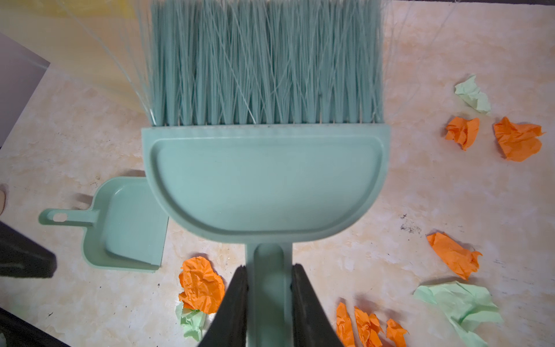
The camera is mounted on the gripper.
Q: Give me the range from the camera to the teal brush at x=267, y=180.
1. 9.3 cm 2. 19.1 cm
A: 1
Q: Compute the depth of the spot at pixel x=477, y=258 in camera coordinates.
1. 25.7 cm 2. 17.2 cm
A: 1
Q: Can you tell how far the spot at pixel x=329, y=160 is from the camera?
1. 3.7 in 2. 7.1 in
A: 1
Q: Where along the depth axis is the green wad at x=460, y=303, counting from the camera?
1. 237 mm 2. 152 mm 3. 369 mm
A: 1
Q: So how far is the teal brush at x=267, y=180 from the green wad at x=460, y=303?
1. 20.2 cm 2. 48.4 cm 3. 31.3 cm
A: 3
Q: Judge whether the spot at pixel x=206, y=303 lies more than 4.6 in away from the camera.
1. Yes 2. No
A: 1
